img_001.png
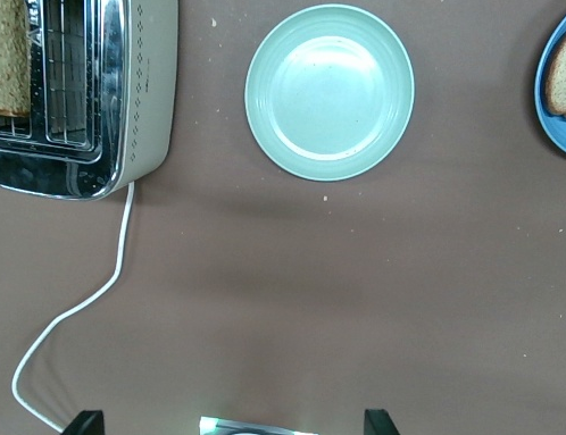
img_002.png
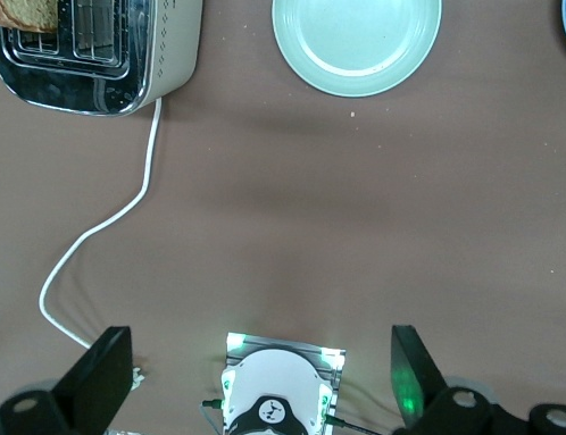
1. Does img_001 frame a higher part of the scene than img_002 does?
yes
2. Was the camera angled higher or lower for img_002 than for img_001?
lower
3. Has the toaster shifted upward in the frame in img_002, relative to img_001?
yes
